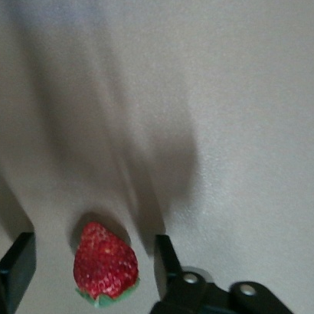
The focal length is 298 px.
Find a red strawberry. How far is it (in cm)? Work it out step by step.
Pixel: (104, 269)
Edges: (79, 244), (127, 292)
Span in the image = sqrt((127 - 79)**2 + (292 - 244)**2) = 68 px
Real span ~ 3.1 cm
Depth = focal length * real span / span in the image = 298 * 3.1 / 68 = 13.6 cm
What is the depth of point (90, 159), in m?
0.136
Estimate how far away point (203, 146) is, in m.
0.134
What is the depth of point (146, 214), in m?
0.145
